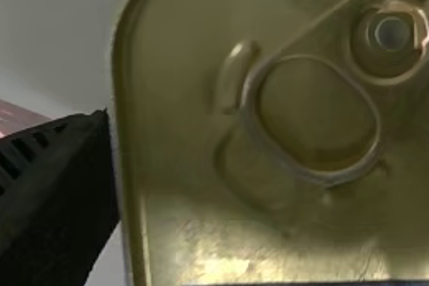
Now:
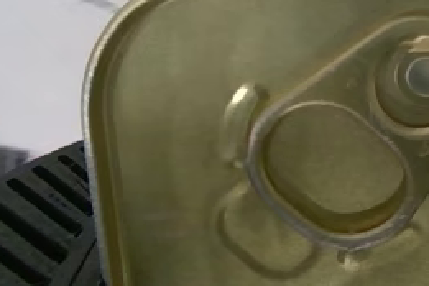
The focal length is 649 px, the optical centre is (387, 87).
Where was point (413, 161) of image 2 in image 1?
moved
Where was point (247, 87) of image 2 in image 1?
moved
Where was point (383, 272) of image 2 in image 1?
moved
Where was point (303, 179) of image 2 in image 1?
moved
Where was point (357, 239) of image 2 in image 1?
moved
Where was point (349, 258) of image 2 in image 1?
moved
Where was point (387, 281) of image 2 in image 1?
moved
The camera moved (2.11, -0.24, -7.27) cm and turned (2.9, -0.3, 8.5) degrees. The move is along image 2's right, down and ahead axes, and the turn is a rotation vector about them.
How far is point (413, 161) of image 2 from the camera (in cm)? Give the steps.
Match in image 1: it moved, so can't triangulate
Depth by eye ≈ 7.8 cm
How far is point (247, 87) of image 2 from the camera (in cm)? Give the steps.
Match in image 1: it moved, so can't triangulate
Depth by eye ≈ 7.6 cm
